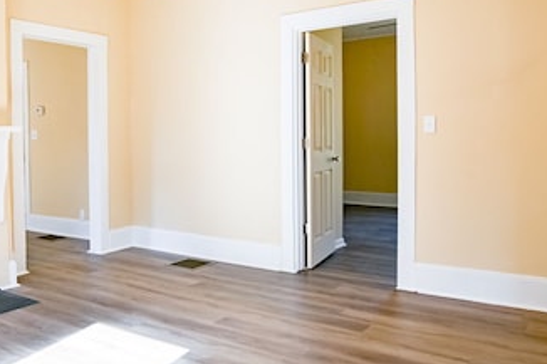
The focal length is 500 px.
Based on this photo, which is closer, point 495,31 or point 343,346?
point 343,346

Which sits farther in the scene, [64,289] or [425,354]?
[64,289]

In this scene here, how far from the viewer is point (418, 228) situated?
3943mm

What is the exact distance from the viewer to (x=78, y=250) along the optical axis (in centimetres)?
514

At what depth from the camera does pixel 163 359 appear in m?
2.68

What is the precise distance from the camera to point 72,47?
5689mm

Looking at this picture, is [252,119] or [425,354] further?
[252,119]

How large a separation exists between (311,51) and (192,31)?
1243 millimetres

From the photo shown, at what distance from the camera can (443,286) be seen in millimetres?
3901

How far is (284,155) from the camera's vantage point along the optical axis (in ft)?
14.6

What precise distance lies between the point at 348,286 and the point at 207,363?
1760 mm

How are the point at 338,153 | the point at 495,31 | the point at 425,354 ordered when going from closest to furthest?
the point at 425,354 → the point at 495,31 → the point at 338,153

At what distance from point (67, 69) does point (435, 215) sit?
4.38m

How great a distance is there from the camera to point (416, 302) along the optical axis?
3769mm

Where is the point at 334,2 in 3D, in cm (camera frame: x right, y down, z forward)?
(49, -149, 411)

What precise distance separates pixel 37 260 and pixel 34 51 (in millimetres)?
2828

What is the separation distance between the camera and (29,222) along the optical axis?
20.4 ft

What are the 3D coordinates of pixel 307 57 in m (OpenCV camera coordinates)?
(0.28, -1.11, 4.43)

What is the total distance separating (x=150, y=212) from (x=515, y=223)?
339cm

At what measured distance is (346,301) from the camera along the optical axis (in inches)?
149

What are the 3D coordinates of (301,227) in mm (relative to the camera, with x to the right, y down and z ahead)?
(219, 393, 4558)

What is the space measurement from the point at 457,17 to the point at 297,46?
1.28 m

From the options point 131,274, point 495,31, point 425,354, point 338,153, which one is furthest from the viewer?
point 338,153
